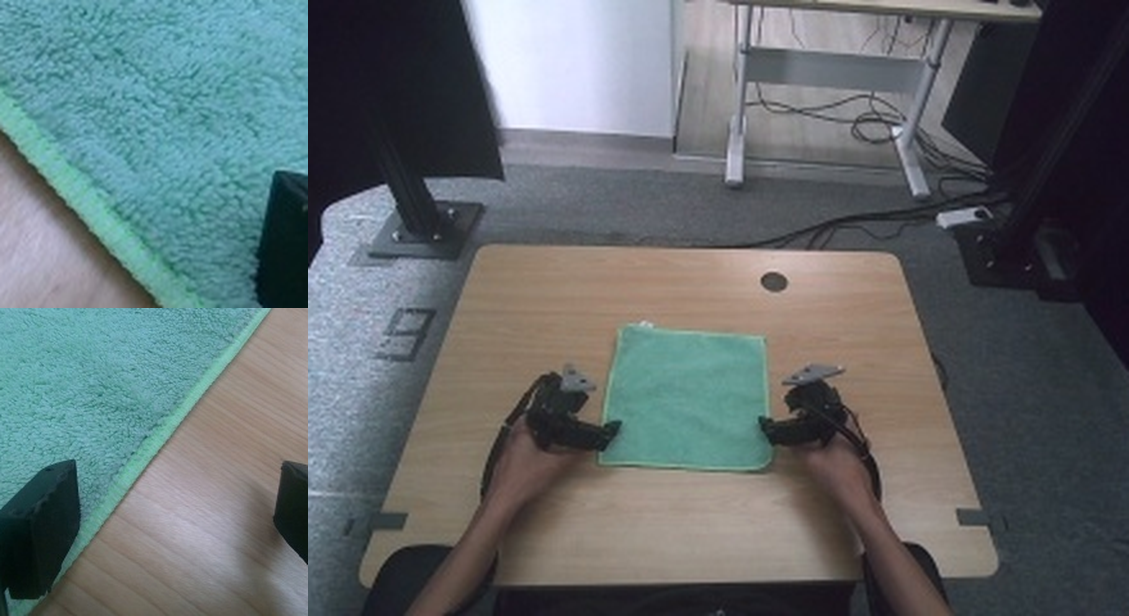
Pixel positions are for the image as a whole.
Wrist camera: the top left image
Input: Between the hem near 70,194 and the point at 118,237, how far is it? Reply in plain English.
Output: Straight-line distance, the point at 118,237 to the hem near 70,194: 1.2 centimetres.
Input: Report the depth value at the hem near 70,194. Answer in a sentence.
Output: The range from the camera to the hem near 70,194 is 10.1 centimetres.
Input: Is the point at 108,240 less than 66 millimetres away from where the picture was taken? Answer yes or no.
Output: no
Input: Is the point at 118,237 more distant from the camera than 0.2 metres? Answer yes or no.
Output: no
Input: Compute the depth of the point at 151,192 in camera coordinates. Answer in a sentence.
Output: In this image, the depth of the point at 151,192 is roughly 10.1 centimetres.
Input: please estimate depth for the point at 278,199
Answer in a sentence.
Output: Looking through the camera, the point at 278,199 is about 9.4 centimetres away.
